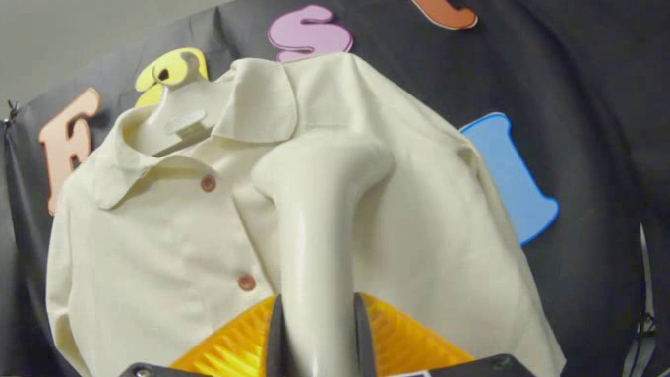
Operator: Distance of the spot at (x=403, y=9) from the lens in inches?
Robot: 29.2
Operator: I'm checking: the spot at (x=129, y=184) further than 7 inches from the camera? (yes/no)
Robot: yes
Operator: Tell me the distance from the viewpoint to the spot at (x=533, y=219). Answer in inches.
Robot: 22.0
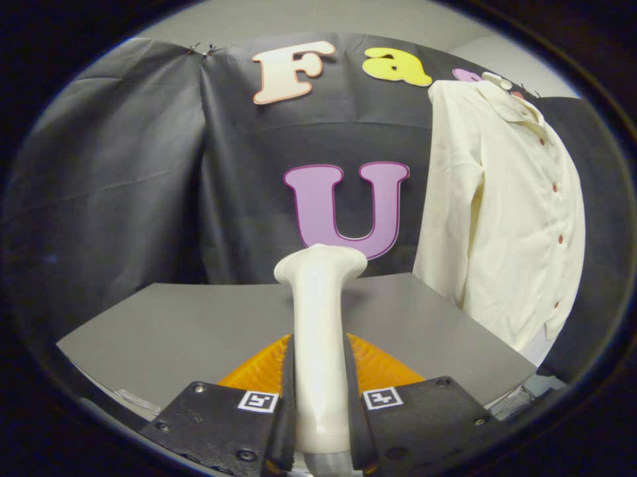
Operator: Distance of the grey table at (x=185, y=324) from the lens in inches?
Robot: 8.2
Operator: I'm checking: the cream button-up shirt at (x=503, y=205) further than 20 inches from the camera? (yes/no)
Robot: no
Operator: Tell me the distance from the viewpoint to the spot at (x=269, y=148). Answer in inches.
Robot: 20.6
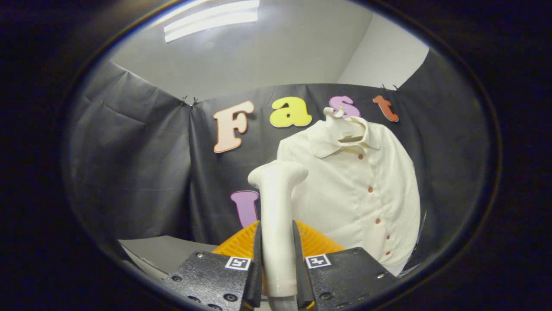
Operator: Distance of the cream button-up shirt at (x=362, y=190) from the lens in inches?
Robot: 11.5
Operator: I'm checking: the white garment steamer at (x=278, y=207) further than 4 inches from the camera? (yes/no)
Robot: yes
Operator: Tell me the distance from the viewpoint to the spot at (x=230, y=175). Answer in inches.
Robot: 26.7
